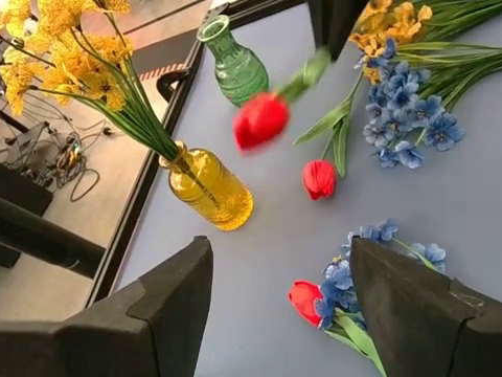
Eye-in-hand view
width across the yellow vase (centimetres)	5.8
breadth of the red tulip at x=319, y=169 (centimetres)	3.3
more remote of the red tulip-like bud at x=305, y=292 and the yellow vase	yellow vase
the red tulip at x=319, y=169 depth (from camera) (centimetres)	36.8
